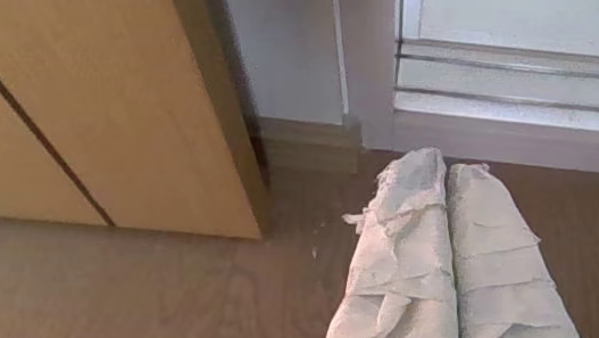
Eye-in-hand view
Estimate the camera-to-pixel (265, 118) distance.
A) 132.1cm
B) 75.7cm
B

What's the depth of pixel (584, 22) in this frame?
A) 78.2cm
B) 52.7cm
A

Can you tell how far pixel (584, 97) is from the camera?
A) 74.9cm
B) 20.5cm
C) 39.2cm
A

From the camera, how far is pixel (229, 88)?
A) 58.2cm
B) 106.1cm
A

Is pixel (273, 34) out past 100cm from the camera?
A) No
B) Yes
A

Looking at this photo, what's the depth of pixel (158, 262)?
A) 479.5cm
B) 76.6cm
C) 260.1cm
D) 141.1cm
B

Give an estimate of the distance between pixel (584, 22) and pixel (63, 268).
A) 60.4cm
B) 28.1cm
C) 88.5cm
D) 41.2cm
A

